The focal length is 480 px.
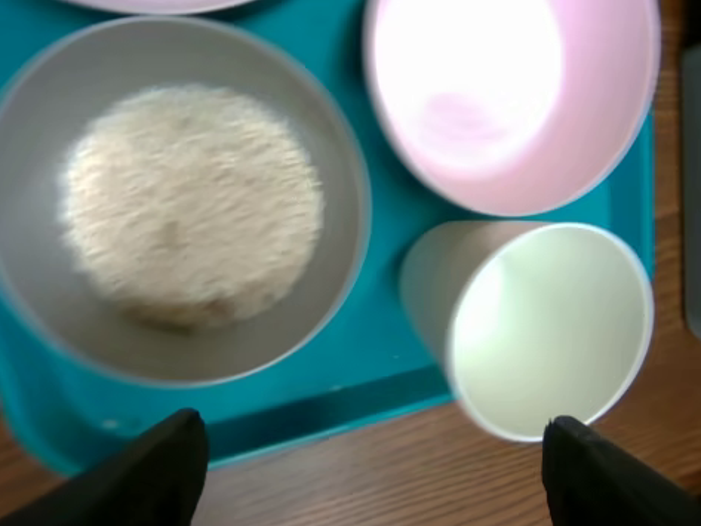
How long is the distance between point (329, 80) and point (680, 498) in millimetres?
189

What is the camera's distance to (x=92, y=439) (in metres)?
0.21

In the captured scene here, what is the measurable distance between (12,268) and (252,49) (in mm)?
104

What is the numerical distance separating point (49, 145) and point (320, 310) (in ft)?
0.35

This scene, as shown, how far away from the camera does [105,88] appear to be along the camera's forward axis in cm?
16.9

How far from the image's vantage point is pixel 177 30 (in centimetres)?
15.2

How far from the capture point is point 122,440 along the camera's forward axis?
21.4 centimetres

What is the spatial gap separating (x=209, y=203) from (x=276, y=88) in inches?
2.05

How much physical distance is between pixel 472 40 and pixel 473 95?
2.2cm

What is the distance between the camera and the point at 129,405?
21.3 centimetres

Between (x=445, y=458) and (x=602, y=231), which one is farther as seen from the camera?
(x=445, y=458)

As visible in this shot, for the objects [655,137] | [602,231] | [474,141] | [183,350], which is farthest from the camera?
[655,137]

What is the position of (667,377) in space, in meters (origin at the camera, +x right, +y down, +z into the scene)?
(0.193, 0.069, 0.280)

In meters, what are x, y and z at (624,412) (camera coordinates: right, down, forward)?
(0.164, 0.090, 0.277)

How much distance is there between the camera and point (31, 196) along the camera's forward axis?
162 mm

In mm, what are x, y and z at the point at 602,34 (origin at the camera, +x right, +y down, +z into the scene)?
(105, -95, 193)

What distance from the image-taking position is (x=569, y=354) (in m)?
0.18

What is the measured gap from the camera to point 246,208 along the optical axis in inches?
7.79

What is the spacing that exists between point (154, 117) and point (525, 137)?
0.16 m

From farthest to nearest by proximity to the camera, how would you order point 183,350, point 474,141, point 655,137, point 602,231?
point 655,137 > point 474,141 > point 183,350 > point 602,231

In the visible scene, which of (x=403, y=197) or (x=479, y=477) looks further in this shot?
(x=479, y=477)

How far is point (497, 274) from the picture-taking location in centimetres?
22.5

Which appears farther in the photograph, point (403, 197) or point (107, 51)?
point (403, 197)
